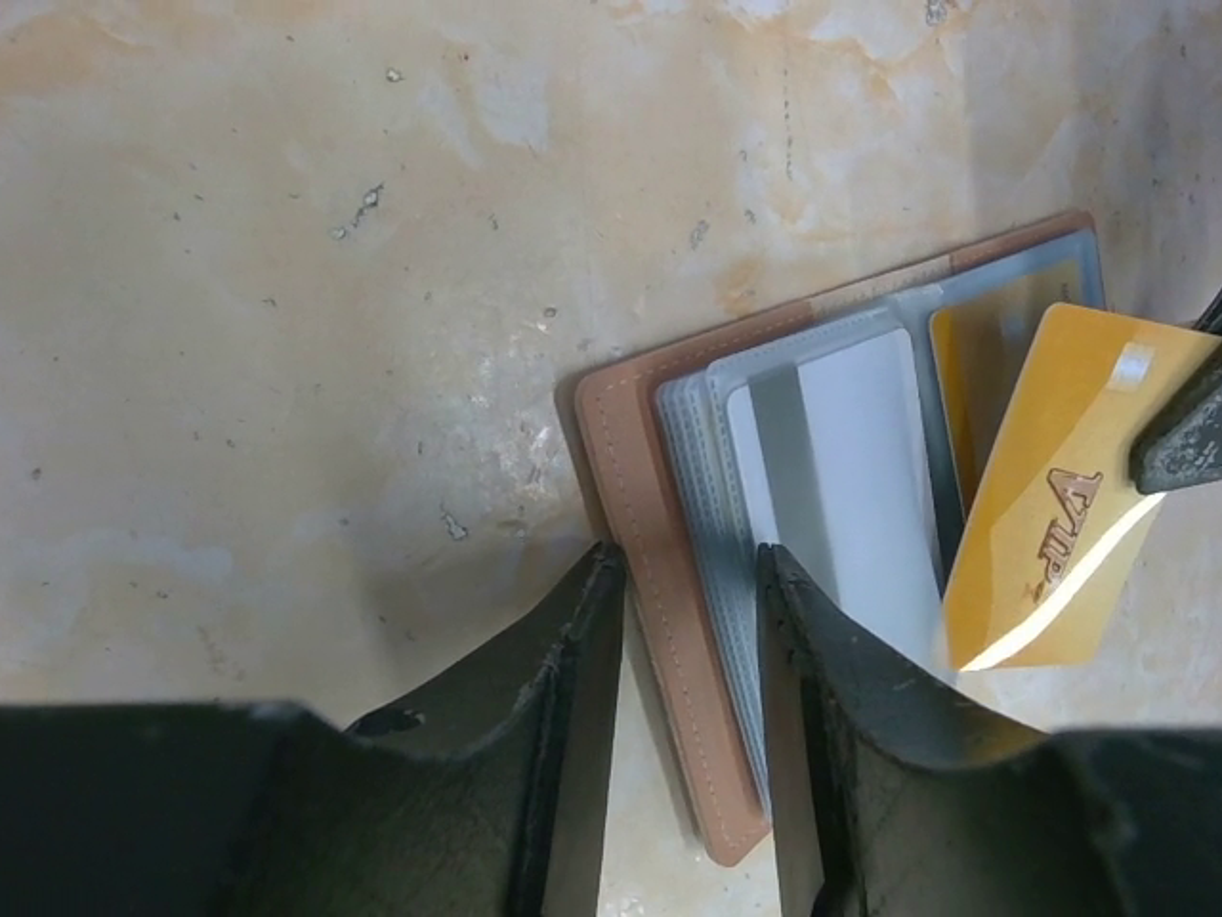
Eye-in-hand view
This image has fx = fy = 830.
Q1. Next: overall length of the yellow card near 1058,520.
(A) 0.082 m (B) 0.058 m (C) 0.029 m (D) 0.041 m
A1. A

